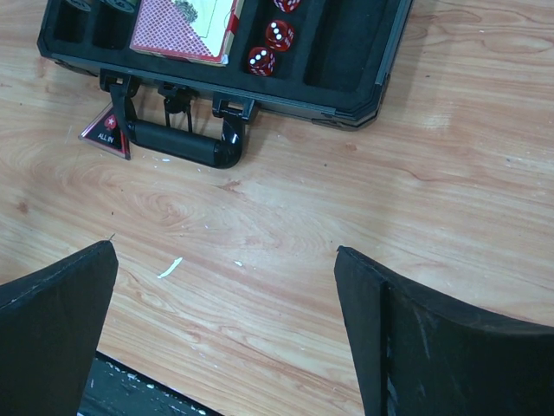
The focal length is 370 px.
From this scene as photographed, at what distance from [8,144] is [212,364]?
35.4cm

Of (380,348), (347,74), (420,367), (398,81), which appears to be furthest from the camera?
(398,81)

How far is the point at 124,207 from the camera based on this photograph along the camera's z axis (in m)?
0.370

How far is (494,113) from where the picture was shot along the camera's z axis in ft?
0.963

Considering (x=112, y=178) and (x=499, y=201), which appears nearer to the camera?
(x=499, y=201)

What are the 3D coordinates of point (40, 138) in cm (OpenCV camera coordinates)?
(-27.5, -8.1, 40.3)

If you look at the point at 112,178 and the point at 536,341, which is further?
the point at 112,178

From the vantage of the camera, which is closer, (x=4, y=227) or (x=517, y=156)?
(x=517, y=156)

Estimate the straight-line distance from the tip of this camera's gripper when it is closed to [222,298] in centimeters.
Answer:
20.5

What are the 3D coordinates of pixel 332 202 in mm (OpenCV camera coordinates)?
(46, -5, 319)

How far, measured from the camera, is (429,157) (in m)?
0.303

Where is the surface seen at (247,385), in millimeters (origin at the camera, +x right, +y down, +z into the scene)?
(-27, 158, 330)

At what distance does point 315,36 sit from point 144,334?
0.309 m

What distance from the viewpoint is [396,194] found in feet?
1.009

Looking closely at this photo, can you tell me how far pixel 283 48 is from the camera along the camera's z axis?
0.970 feet

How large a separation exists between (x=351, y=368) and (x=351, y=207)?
0.431 feet

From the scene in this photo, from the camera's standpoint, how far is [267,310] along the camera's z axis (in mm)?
329

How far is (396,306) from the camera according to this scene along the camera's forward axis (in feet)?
0.306

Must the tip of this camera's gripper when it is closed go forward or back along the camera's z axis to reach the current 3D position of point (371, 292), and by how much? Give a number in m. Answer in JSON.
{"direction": "back", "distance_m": 0.039}

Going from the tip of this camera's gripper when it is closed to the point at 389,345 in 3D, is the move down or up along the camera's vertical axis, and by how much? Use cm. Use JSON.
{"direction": "down", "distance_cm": 1.7}

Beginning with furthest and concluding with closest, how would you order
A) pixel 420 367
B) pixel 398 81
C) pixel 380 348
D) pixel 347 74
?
pixel 398 81, pixel 347 74, pixel 380 348, pixel 420 367

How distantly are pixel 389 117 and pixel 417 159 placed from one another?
4.1 cm

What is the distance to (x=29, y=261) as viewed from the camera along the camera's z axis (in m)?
0.400

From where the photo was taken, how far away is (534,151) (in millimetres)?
286

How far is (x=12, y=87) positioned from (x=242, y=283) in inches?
14.59

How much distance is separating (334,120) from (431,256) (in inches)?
5.09

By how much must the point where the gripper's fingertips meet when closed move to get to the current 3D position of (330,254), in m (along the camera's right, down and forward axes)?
(0.065, 0.022, 0.170)
